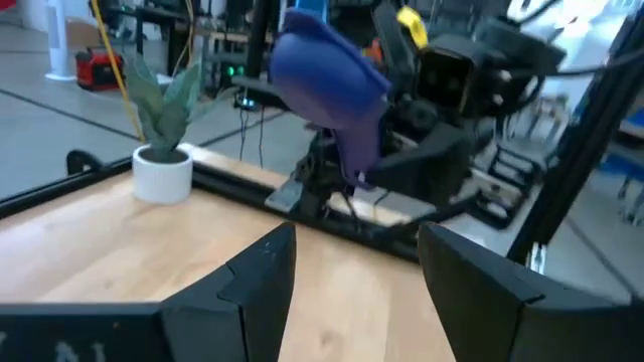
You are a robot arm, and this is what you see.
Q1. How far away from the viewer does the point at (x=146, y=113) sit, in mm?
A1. 503

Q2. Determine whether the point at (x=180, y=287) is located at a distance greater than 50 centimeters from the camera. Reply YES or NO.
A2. NO

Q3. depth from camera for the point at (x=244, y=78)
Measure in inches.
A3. 40.6

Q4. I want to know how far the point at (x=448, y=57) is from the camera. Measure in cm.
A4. 24.4

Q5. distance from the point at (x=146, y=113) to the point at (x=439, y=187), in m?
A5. 0.462

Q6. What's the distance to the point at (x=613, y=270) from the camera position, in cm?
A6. 265.5

